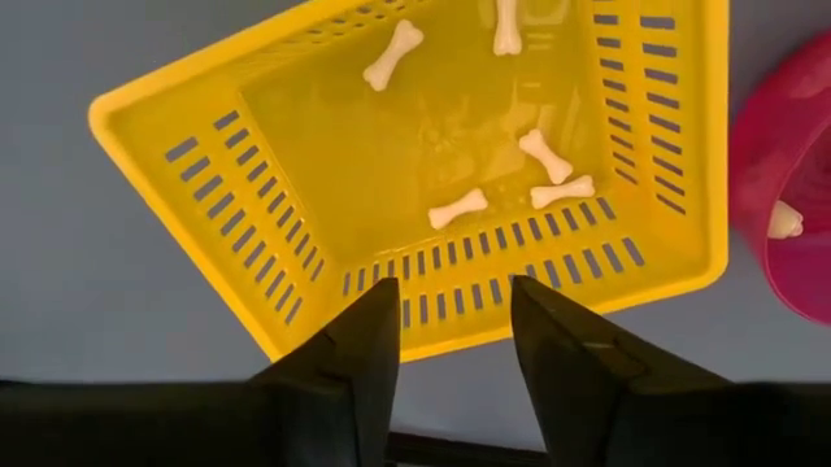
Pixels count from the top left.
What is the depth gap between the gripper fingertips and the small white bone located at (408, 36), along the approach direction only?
The small white bone located at (408, 36): 6.0 cm.
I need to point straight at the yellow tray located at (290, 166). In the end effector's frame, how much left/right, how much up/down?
To center the yellow tray located at (290, 166) on the tool axis, the gripper moves 6.2 cm to the left and 2.1 cm up.
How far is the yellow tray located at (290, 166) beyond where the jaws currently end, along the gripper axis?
I'd say 7.3 cm.
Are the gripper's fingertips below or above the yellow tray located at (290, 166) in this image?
In the image, the gripper's fingertips are below the yellow tray located at (290, 166).
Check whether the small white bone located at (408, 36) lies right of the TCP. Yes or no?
no
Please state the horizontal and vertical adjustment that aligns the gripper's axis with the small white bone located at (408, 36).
You'd move 1.4 cm to the left and 6.8 cm up.
